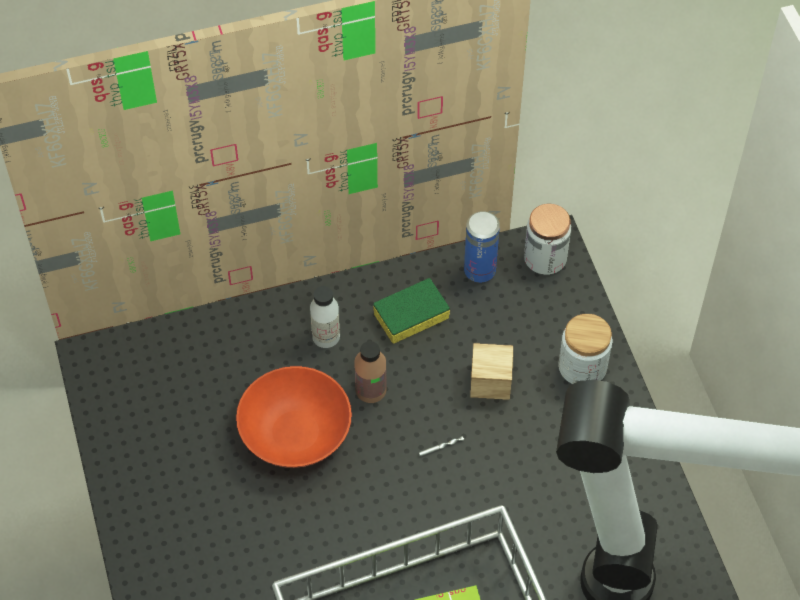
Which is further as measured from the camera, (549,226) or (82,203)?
(82,203)

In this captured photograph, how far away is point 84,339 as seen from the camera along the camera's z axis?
2.843 meters

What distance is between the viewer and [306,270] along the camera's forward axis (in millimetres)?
3411

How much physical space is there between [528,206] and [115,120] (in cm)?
113.9

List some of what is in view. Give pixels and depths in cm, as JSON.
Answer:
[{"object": "bowl", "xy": [293, 416], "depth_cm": 276.1}]

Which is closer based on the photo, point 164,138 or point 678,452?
point 678,452

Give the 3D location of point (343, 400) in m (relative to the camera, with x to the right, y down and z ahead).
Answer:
(-0.088, 0.156, 2.731)

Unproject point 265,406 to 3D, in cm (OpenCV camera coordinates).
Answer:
(-21.1, 16.7, 275.8)

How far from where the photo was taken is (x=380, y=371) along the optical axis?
8.895 feet

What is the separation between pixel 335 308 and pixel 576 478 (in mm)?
459

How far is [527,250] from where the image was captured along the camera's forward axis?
2887 millimetres

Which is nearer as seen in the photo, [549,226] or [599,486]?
[599,486]

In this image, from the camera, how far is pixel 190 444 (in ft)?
8.983

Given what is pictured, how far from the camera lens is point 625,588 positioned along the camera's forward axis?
2.517 meters

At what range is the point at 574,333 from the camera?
272.7 centimetres

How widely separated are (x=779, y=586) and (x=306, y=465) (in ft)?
3.543

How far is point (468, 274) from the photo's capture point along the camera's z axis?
2.895 m

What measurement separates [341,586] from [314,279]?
557mm
